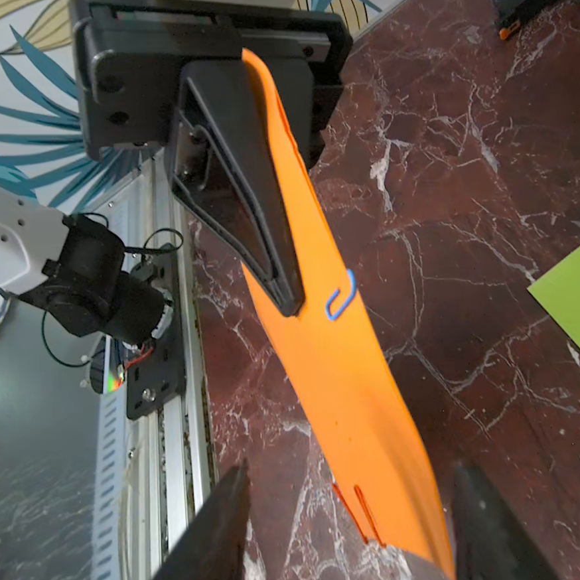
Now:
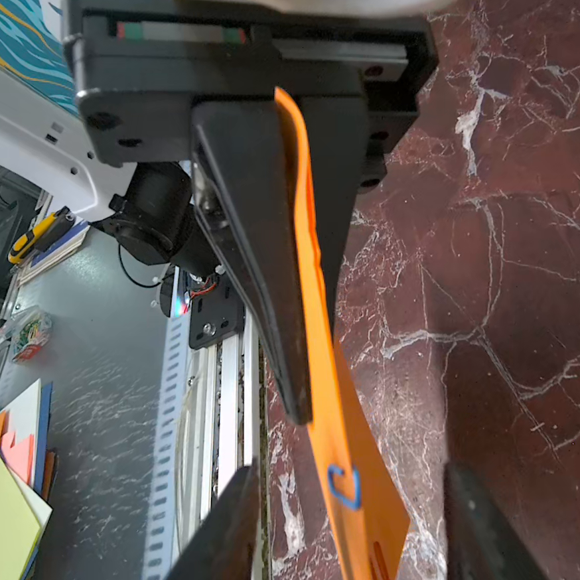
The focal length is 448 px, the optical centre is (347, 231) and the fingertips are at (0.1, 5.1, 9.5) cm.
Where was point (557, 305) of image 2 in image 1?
[471, 307]
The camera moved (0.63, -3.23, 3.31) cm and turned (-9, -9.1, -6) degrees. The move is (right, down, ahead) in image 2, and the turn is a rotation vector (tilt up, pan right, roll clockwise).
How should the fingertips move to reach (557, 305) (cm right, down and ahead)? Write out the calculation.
In image 1: (471, 307)
Lens distortion: small
Without the rotation = (471, 307) rotated by (9, 9.1, 6) degrees = (543, 255)
Disparity in y = 255 - 305 = -50 px
Pixels from centre = 255 - 231 = 24 px
Depth = (focal length * move down - pixels from centre * move ahead) / disparity = (448 * (-3.23) - 24 * 3.31) / (-50) = (-1447.04 - 79.44) / (-50) = -1526.48 / (-50) = 30.5 cm
Right of the camera ~ 14.4 cm
Down from the camera ~ 4.7 cm
Offset = (right, down, depth) - fingertips = (14.4, 4.7, 30.5) - (0.1, 5.1, 9.5) = (14.3, -0.4, 21.0) cm
Between the fingers? no
